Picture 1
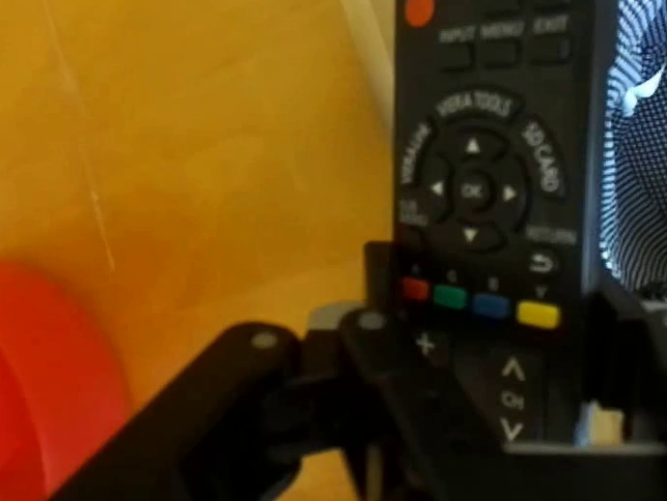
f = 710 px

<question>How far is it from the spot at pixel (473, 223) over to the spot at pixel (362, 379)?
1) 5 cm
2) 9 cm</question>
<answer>1</answer>
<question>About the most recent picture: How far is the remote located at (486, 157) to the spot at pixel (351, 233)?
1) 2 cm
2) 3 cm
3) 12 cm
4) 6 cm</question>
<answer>4</answer>
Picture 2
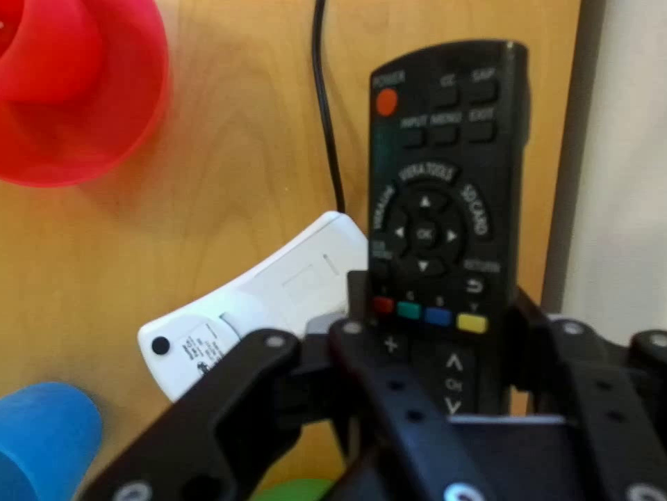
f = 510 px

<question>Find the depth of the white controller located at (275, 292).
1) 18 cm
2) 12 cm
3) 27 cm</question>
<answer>3</answer>
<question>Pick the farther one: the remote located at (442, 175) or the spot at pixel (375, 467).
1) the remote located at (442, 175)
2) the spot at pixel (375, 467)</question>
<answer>1</answer>
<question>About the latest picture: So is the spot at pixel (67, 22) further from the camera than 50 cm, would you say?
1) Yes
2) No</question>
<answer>2</answer>
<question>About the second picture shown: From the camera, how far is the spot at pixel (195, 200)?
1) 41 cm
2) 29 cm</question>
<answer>2</answer>
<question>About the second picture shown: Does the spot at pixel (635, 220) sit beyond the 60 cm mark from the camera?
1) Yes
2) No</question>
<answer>2</answer>
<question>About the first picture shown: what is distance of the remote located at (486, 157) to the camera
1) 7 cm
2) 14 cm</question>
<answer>2</answer>
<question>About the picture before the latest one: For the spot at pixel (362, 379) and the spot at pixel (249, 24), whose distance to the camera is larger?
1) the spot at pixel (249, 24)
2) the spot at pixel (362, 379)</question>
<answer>1</answer>
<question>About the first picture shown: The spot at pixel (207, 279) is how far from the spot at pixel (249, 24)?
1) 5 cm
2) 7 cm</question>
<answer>2</answer>
